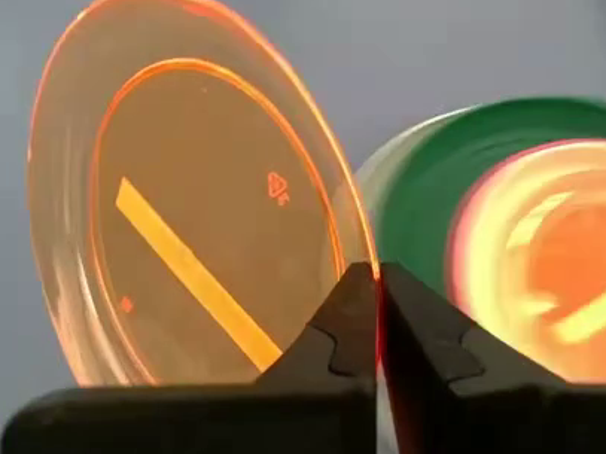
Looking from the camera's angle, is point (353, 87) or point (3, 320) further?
point (353, 87)

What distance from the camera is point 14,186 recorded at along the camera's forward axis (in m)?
0.356

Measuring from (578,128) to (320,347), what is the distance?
12.67 inches

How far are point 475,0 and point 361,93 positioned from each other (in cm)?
15.5

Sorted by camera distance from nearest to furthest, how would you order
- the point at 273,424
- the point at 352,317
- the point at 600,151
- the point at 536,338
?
1. the point at 273,424
2. the point at 352,317
3. the point at 536,338
4. the point at 600,151

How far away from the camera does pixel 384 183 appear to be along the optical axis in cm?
33.2

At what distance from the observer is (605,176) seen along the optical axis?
29.0 centimetres

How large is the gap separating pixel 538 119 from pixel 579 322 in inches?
5.49

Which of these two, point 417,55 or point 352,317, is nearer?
point 352,317

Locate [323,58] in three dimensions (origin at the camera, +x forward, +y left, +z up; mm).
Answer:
(401, -18, 140)

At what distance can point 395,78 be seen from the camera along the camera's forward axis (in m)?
0.387

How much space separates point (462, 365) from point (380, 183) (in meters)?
0.277

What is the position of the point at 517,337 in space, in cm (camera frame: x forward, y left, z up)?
(25.0, -11.2, -5.8)

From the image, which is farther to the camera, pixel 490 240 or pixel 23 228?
pixel 23 228

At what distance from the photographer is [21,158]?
1.207 ft

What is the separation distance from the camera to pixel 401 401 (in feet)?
0.277

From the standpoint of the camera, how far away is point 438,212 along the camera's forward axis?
11.85 inches

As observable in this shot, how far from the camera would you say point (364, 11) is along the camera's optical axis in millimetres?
428

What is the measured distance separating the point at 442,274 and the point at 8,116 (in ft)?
1.160

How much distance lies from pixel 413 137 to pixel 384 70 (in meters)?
0.073

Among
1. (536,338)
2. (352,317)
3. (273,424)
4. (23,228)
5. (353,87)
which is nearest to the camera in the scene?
(273,424)

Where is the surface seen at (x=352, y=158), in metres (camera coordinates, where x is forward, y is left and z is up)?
(0.349, -0.036, 0.050)

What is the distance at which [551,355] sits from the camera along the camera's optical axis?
248mm
